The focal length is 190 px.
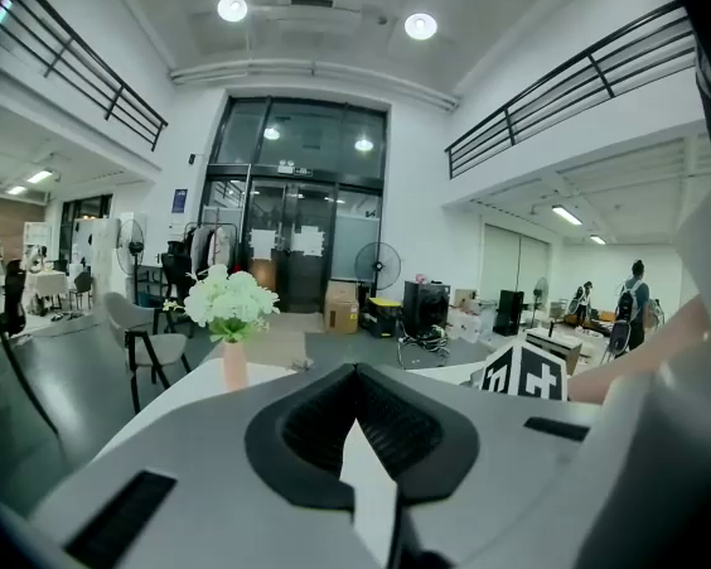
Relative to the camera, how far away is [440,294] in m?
3.192

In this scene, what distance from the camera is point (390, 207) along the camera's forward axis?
3.673 metres

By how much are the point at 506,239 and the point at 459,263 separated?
1.915 m

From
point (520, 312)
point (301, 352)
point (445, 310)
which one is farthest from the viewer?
point (520, 312)

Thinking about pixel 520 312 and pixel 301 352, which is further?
pixel 520 312

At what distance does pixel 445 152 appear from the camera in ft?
12.029

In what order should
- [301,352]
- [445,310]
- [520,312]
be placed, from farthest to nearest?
[520,312] → [445,310] → [301,352]

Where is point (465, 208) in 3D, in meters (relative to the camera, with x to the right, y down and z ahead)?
(2.630, -1.765, 3.980)

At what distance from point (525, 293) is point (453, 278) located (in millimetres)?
3078

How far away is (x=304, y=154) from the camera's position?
3.489 m

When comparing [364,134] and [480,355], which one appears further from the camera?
[364,134]

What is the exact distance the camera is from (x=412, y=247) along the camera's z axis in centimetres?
386.8

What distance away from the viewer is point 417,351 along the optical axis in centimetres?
269.9

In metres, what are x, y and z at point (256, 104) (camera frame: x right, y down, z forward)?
(-2.330, -4.191, 3.072)

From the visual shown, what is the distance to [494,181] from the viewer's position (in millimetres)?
2436

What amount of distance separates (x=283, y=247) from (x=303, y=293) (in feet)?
3.325

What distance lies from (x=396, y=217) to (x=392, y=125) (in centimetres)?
217.7

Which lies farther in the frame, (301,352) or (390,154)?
(390,154)

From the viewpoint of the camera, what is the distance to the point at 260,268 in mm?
3628

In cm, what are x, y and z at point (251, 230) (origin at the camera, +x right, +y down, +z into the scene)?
(-210.5, -107.6, 349.0)

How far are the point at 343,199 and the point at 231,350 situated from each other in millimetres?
3900

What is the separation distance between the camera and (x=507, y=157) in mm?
2107

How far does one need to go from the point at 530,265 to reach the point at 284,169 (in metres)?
7.244
